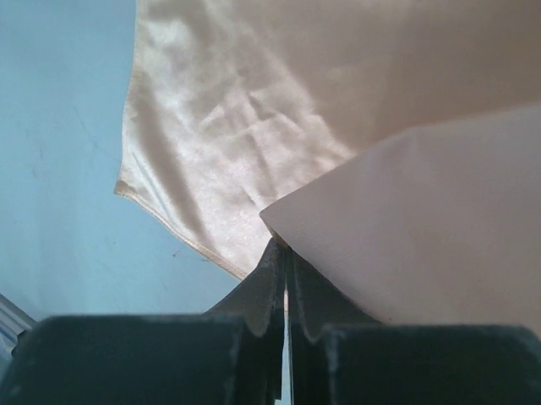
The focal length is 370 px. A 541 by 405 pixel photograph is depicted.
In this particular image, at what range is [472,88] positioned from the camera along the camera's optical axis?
0.522 ft

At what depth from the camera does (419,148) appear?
6.93 inches

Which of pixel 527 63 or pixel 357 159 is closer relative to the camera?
pixel 527 63

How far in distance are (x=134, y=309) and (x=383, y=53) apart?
32.3cm

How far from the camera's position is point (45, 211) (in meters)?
0.375

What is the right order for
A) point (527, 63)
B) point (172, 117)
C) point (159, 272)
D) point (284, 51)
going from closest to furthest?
point (527, 63) < point (284, 51) < point (172, 117) < point (159, 272)

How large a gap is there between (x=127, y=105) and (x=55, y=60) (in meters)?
0.076

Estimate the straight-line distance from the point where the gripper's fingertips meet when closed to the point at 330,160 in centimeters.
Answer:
7.5

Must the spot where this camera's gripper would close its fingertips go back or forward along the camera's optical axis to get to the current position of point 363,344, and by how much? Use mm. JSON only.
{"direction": "back", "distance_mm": 118}

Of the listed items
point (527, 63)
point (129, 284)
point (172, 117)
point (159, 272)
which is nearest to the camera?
point (527, 63)

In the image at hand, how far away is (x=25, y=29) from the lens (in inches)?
11.40

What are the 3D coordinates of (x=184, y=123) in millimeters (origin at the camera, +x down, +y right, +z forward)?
(-53, -57, 248)

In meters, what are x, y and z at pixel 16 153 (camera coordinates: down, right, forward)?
(-0.047, -0.244, 0.361)

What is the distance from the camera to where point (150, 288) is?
0.337 meters

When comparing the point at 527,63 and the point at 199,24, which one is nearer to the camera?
the point at 527,63

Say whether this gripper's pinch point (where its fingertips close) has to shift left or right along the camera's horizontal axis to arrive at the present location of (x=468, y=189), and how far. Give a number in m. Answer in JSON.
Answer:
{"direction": "right", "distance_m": 0.090}

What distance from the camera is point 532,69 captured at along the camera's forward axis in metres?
0.146

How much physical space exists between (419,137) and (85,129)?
255 millimetres

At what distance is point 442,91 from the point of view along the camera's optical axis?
0.166 m

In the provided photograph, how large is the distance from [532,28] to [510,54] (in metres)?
0.012

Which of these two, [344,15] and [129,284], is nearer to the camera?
[344,15]

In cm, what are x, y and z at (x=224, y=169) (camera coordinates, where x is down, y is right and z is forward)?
(-2.2, -3.0, 24.5)

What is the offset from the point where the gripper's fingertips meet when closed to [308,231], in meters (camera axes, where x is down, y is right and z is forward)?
(-0.005, 0.009, -0.005)

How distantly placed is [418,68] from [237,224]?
0.495ft

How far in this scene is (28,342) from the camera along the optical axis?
0.033m

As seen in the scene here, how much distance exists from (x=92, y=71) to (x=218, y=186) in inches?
5.04

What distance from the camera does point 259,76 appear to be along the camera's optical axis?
209 millimetres
